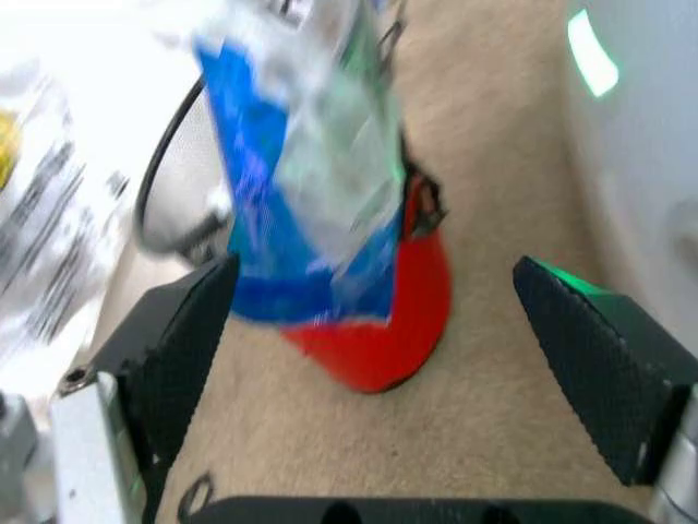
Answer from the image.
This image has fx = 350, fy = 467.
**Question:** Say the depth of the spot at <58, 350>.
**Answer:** 15.9 inches

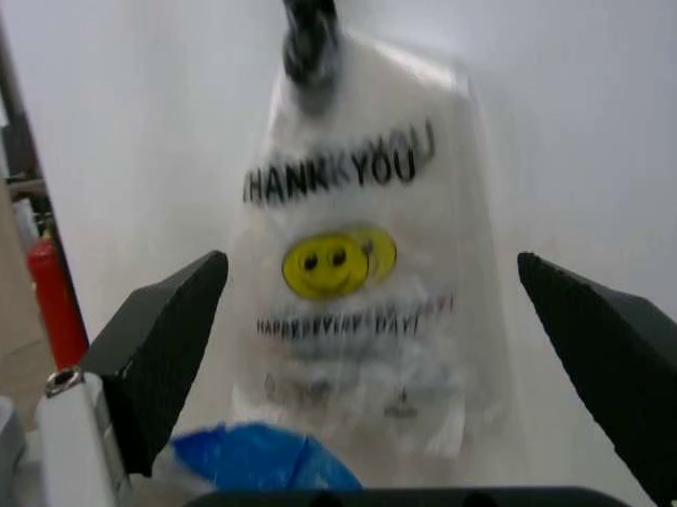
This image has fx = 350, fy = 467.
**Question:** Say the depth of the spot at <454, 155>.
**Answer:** 13.3 inches

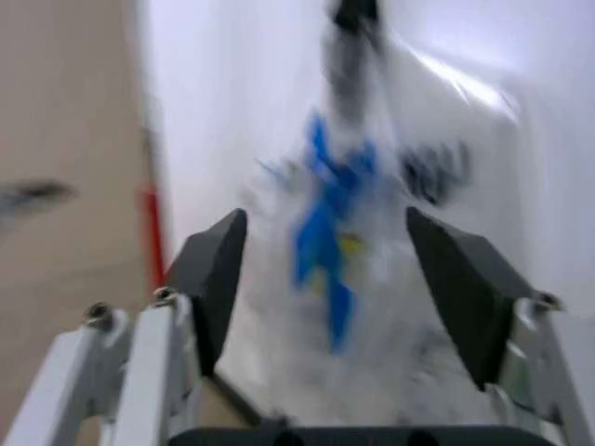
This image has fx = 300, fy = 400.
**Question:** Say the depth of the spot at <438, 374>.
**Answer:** 12.8 inches

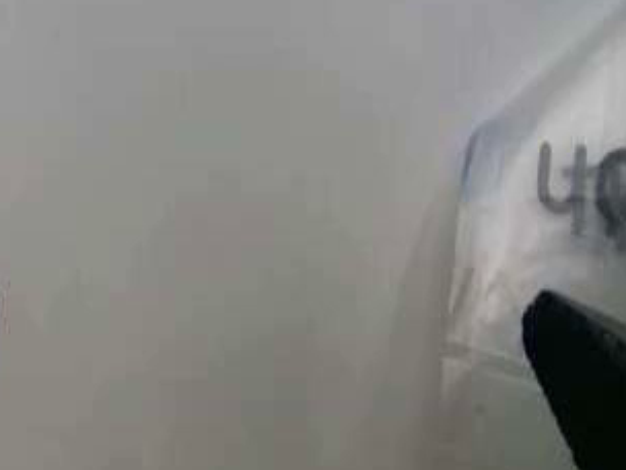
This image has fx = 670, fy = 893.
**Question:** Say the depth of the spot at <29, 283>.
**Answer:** 15.4 inches

